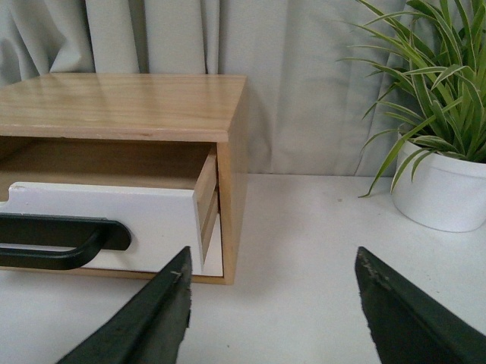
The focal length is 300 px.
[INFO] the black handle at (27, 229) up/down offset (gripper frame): 2.9 inches down
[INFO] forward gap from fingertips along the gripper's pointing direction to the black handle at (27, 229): 4.1 inches
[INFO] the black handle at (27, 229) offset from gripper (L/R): 6.8 inches left
